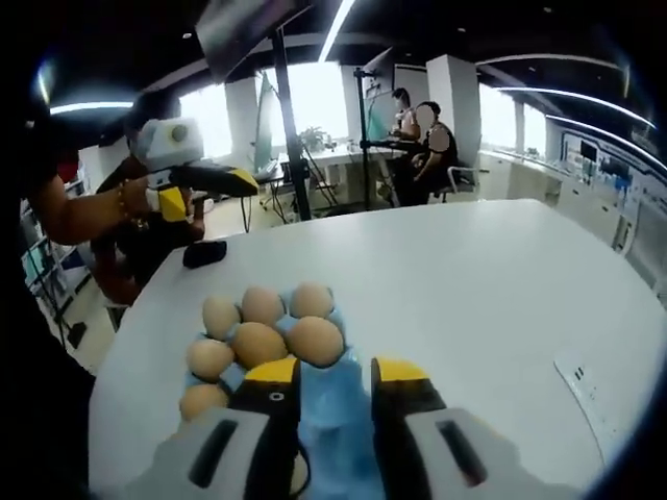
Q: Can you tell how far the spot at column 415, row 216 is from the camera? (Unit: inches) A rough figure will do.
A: 18
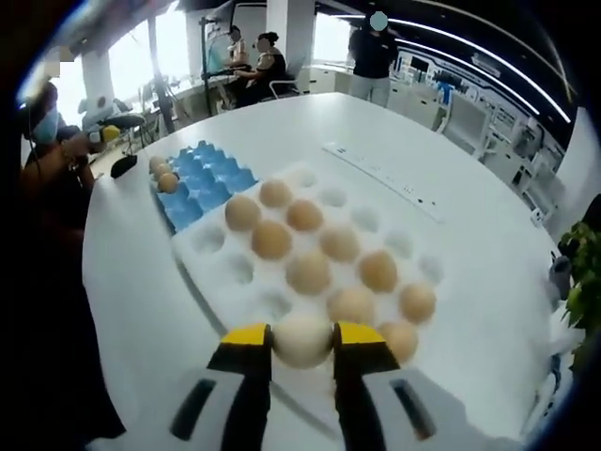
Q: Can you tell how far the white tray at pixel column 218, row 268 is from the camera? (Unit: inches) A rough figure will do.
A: 7
